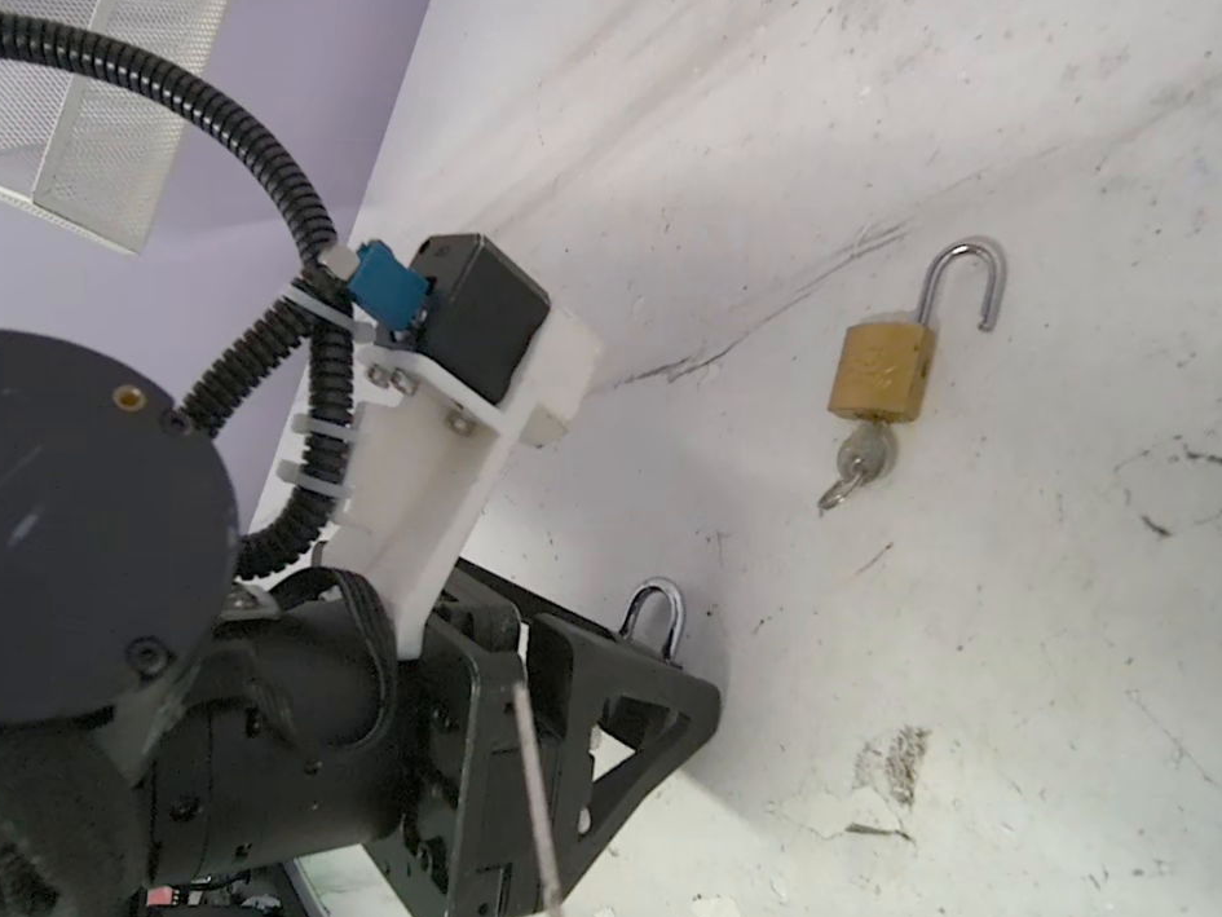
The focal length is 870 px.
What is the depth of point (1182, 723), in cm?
17.7
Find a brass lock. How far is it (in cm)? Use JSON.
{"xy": [889, 351], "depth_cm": 24.0}
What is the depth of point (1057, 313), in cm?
21.8
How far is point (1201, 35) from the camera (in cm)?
20.7
